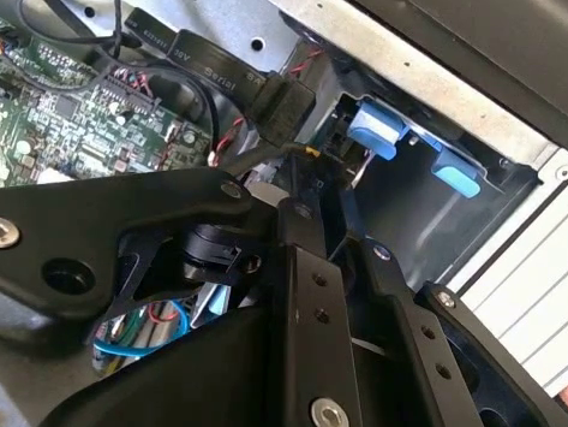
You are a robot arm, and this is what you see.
[request] How far away does pixel x=540, y=173 sit from the point where this was shot?
[reply] about 143 mm
[request] How far away does pixel x=454, y=277 sit from the point where this was shot?
[reply] about 166 mm
[request] How far away does pixel x=97, y=201 sit from the point where this was shot?
[reply] about 89 mm
[request] How far away does pixel x=482, y=25 sit from the point where this was shot?
[reply] about 123 mm
[request] How far away does pixel x=564, y=113 sit from the point where this was shot?
[reply] about 133 mm
